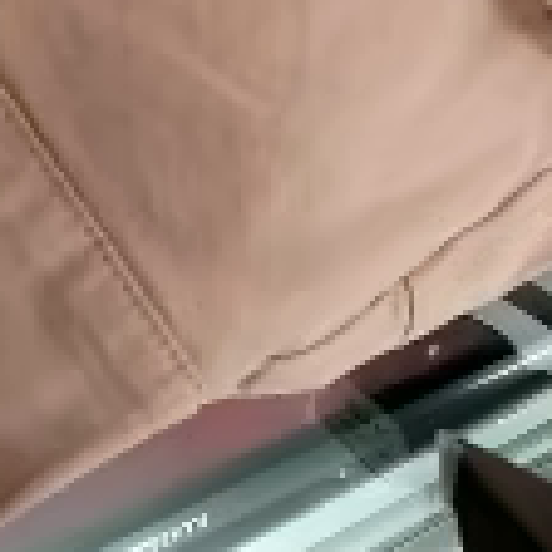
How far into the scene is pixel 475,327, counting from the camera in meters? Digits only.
0.361
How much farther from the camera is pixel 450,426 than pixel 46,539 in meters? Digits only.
0.096
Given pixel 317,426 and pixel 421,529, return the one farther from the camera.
pixel 421,529
